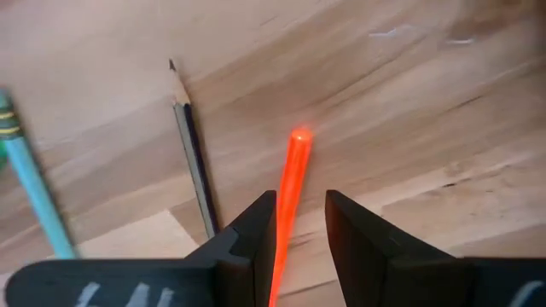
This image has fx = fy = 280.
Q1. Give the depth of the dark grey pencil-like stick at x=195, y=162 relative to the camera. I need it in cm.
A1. 12.7

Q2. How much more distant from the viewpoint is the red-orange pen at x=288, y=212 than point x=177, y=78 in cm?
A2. 2.5

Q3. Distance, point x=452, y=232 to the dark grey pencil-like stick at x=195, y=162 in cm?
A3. 13.8

